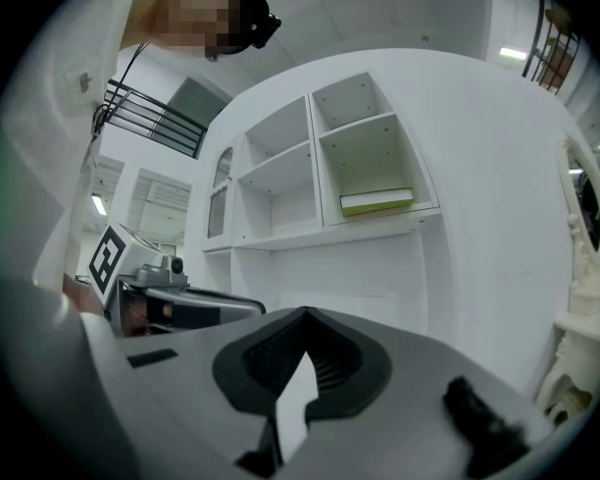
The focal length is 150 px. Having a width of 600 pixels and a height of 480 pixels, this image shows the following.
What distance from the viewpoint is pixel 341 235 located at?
1.425 feet

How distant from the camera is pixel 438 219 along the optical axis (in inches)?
10.22

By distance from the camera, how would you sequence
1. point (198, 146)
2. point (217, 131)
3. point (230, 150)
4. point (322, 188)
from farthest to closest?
point (198, 146), point (217, 131), point (230, 150), point (322, 188)

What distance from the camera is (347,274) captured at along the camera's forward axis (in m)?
0.579

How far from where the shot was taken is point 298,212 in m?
0.733

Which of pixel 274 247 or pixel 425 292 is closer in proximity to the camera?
pixel 425 292

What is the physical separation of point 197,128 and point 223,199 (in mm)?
3616

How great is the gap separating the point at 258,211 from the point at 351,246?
49.0cm

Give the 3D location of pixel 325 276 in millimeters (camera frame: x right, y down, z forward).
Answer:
(112, 158, 627)

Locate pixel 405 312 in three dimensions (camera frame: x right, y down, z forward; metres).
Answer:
(0.383, 0.270, 0.443)

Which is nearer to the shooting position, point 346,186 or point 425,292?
point 425,292

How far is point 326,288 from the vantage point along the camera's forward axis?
0.616 m

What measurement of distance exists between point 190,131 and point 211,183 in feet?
10.871

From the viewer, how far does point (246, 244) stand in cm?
57.9

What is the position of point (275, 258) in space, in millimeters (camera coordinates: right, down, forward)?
(-134, 100, 786)

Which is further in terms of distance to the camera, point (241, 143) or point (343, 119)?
point (241, 143)

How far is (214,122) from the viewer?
2.024 metres

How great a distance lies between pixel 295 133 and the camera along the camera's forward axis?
72.1 cm

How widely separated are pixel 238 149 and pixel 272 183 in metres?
0.267

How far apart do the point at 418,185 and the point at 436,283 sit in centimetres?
28.0

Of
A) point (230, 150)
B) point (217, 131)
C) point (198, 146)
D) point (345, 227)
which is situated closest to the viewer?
point (345, 227)

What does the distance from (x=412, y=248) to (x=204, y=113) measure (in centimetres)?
464.8

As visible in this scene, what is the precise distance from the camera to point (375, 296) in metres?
0.512
